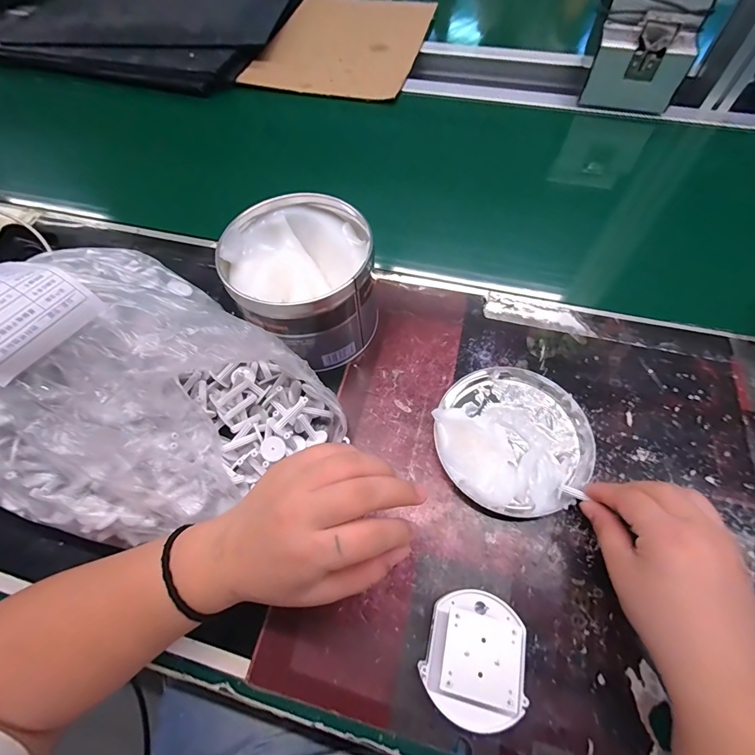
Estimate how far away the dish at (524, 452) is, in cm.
32.1
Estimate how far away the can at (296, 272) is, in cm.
35.4
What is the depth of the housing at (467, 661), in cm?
24.2
